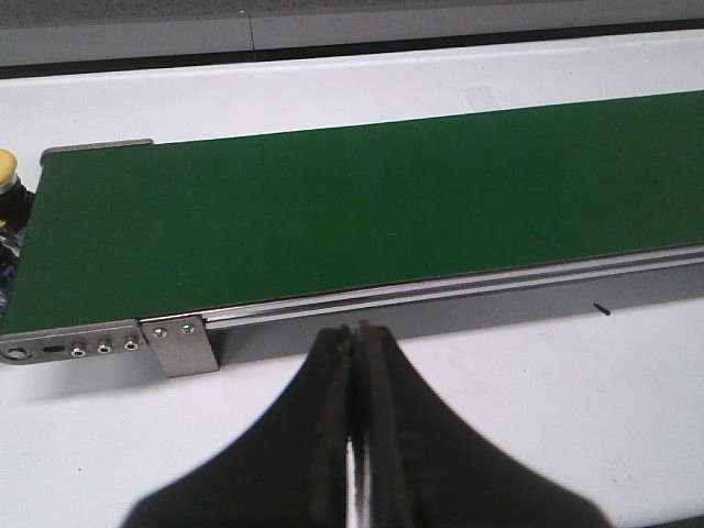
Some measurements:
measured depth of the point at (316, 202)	14.5 inches
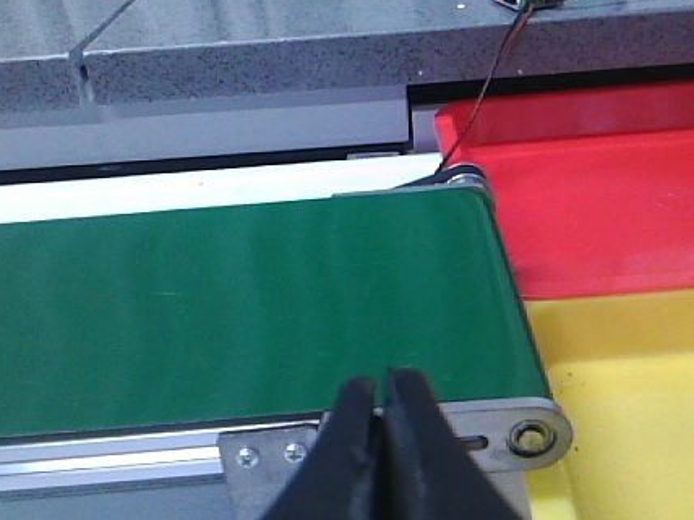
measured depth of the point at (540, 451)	10.5 inches
